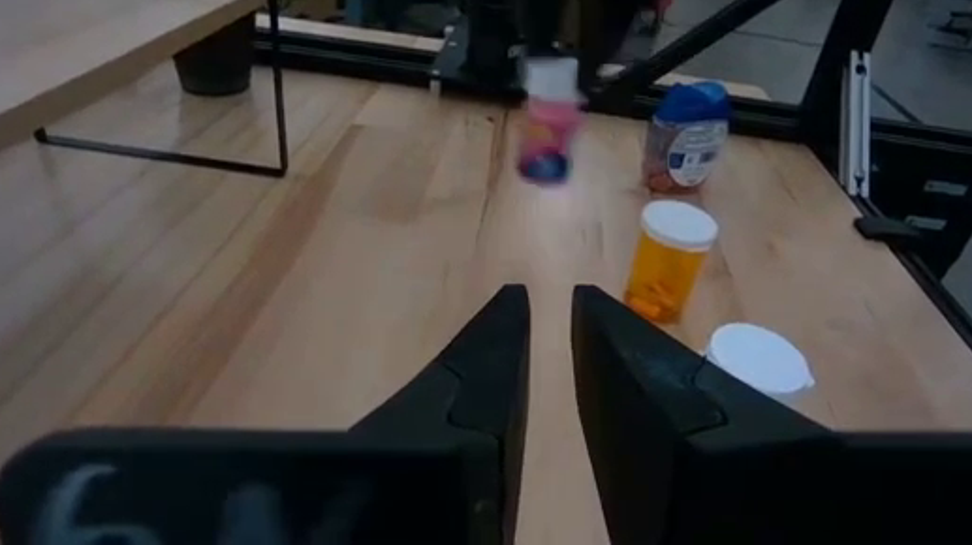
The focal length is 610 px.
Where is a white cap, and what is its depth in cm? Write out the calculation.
Position in the image: (675, 222)
Edges: (643, 207), (712, 242)
Span in pixels = √((712 - 643)² + (242 - 207)²) = 77 px
Actual span ≈ 4.6 cm
Depth = focal length · actual span / span in pixels = 610 · 4.6 / 77 = 36.4 cm
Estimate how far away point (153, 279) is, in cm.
36.1
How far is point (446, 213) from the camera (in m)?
0.465
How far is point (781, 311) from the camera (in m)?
0.414
